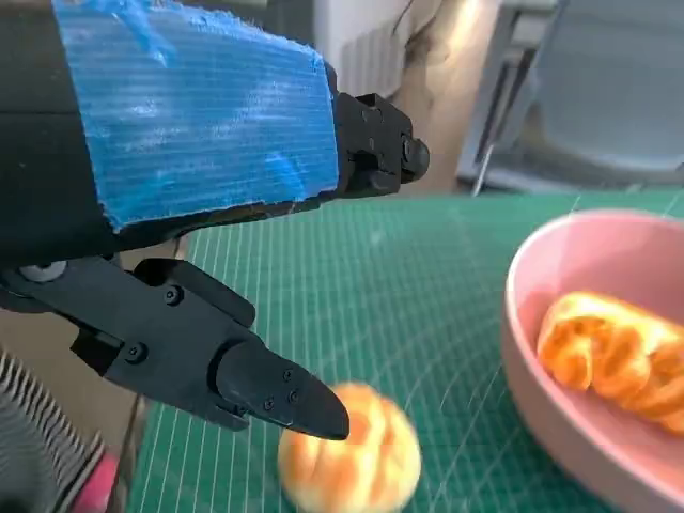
Depth to the point at (391, 343), please. [mm] Leave out the unit.

317

The point at (568, 450) to the point at (572, 62), how far in mm? Leave out the unit.

910

Tell me the distance from the viewpoint to the point at (568, 450). [mm] Leave out the unit.

202

In this image, which is closer: the point at (546, 94) or the point at (565, 221)?

point at (565, 221)

What's the depth to the point at (649, 56) in mm? Leave out the unit.

806

distance camera the point at (572, 62)
[mm] Leave out the unit.

863

